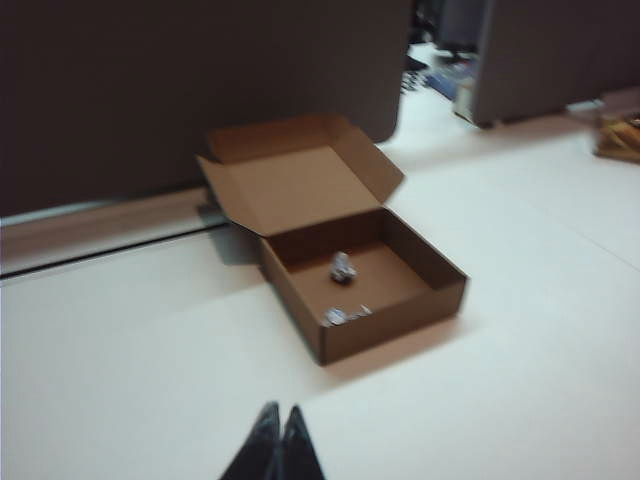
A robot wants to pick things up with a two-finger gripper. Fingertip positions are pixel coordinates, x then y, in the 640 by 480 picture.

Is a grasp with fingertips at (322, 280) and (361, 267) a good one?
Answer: Yes

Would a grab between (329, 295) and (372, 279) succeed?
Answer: No

